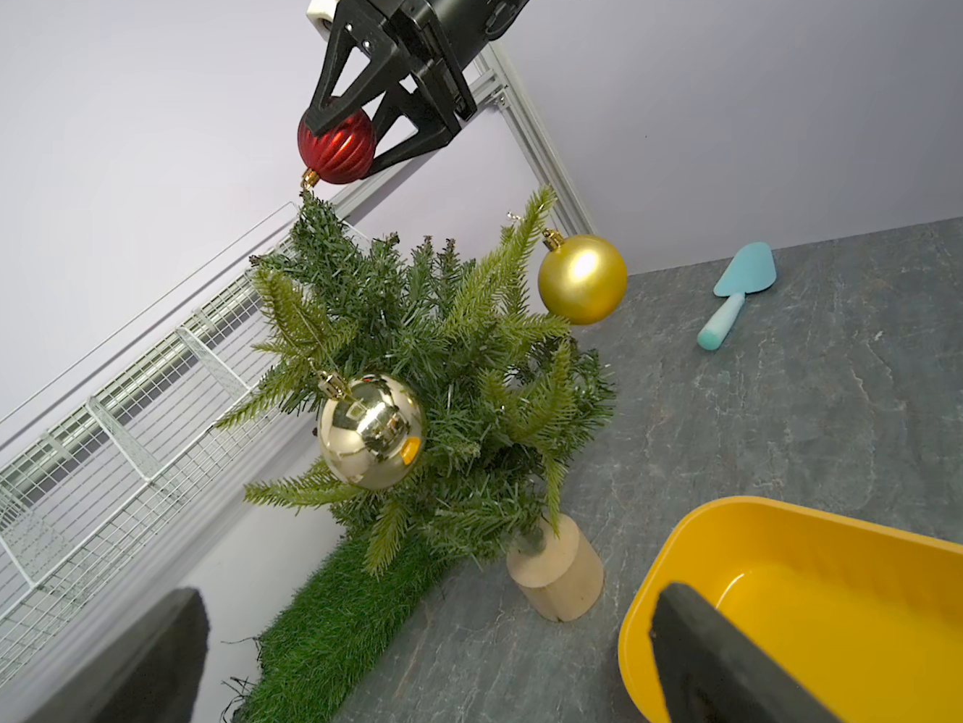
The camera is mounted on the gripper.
If the camera pans left, will the ribbed red ornament near (337, 154) drift toward the middle of the frame?
Yes

From the camera's view, is it false that the ribbed red ornament near (337, 154) is to the left of the gripper?
No

